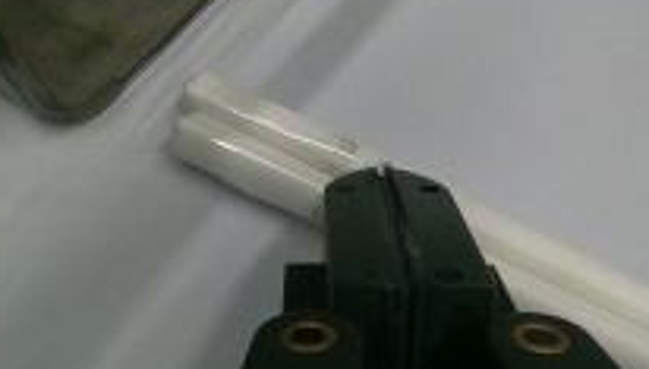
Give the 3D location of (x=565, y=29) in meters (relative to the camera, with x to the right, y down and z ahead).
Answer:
(0.047, -0.030, 0.135)

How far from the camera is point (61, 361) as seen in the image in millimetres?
110

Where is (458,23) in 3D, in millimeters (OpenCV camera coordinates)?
(27, -32, 136)

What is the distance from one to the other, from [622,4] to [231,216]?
0.09 meters

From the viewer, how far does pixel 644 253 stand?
113mm

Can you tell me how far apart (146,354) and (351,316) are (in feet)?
0.16

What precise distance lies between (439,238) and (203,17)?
80 millimetres

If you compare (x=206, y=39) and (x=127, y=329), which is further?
(x=206, y=39)

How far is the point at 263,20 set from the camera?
13.9 centimetres

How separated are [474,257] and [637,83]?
7.0 cm

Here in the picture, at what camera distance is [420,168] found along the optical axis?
0.12 meters

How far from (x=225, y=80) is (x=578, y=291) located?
72 millimetres

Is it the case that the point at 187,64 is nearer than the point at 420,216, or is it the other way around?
the point at 420,216

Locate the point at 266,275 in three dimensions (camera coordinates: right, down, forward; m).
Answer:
(-0.010, 0.015, 0.115)

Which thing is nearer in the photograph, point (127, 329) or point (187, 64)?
point (127, 329)

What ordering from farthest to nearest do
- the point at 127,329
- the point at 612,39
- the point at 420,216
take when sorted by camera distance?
1. the point at 612,39
2. the point at 127,329
3. the point at 420,216

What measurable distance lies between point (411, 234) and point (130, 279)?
5.5 centimetres

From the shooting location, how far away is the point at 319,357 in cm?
6.6

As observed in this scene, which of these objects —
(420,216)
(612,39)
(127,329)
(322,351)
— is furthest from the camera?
(612,39)

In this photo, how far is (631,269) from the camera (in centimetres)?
10.6

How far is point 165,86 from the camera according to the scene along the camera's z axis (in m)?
0.13

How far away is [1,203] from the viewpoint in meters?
0.12

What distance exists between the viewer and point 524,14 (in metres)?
0.14
